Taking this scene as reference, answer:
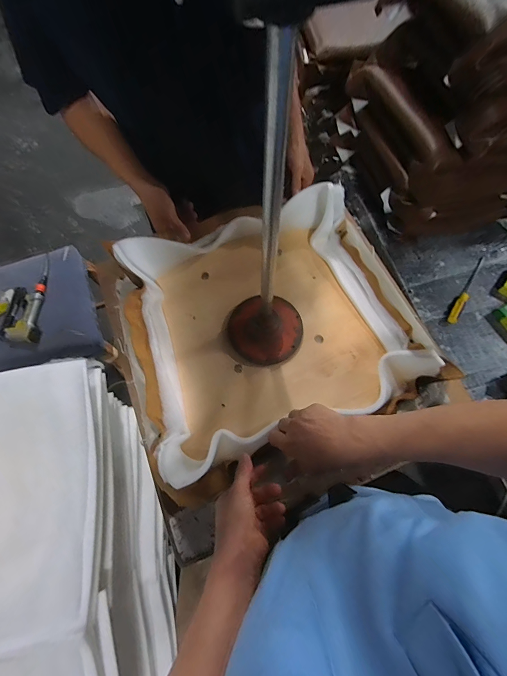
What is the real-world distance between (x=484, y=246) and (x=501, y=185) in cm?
19.3

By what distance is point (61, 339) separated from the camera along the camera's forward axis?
109.8 cm

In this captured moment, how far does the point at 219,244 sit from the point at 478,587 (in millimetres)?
629

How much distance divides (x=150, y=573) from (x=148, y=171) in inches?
47.60

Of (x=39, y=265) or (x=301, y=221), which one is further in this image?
(x=39, y=265)

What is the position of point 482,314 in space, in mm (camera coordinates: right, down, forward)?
(717, -74, 1001)

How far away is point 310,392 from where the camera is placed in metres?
0.597

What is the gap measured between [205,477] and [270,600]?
0.899 ft

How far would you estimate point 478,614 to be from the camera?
0.183 meters

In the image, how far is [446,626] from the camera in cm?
18.2

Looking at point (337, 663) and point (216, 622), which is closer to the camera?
point (337, 663)

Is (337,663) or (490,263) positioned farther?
(490,263)

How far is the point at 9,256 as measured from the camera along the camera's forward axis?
2.083 m

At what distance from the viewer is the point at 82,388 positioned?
2.749ft

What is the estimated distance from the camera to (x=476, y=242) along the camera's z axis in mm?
1116

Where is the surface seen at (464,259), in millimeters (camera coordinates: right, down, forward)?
(709, -263, 1075)

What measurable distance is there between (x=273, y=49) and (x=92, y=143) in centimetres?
56.0

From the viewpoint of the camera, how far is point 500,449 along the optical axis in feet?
1.141

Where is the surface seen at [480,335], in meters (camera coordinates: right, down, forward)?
(0.699, -0.007, 0.980)

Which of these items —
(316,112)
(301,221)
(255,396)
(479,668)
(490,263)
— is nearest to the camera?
(479,668)

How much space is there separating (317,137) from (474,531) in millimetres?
1883

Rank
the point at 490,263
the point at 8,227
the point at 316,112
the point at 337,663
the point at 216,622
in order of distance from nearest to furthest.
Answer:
the point at 337,663, the point at 216,622, the point at 490,263, the point at 316,112, the point at 8,227

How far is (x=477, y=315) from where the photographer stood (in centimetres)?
100.2
